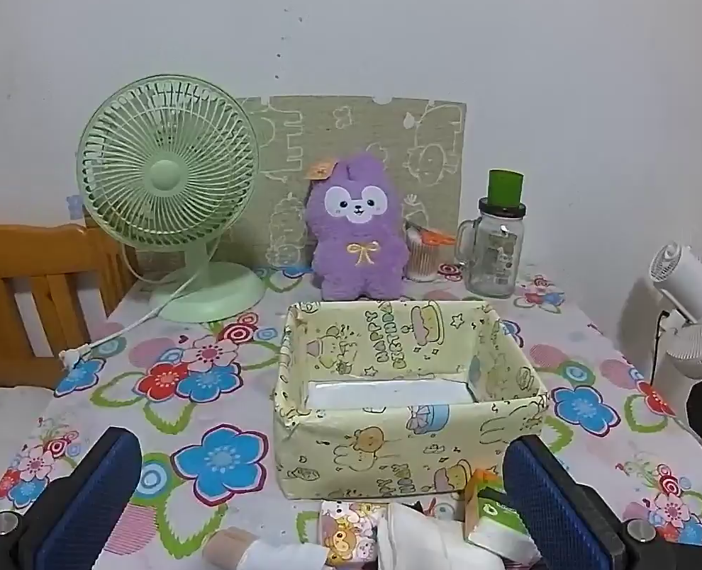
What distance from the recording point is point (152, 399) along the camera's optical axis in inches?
16.30

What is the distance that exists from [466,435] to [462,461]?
1.19 inches

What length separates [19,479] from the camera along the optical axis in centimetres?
28.5

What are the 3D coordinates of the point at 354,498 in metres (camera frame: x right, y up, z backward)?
(0.005, -0.167, -0.315)

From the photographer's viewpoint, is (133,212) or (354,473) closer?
(354,473)

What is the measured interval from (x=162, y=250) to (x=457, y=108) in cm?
50.3

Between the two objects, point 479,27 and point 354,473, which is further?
point 479,27

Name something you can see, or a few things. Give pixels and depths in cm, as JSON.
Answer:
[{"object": "small white-and-tan roll", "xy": [273, 561], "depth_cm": 24.0}, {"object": "green-and-white tissue pack", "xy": [500, 516], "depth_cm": 24.1}, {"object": "cartoon-print packet", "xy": [350, 529], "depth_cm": 26.5}]

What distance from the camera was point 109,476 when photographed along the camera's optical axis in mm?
83

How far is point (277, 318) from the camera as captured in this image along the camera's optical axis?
0.579 meters

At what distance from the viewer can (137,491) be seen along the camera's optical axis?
12.00 inches

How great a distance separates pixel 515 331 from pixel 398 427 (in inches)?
13.63

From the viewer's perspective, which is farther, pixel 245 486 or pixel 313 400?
pixel 313 400

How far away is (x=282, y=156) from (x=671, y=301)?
77.2 cm

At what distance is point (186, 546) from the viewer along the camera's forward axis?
26.3cm

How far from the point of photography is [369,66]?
622 mm

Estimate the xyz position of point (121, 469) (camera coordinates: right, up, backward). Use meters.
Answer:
(-0.056, -0.046, -0.090)

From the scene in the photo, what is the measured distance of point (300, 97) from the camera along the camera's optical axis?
2.073 feet
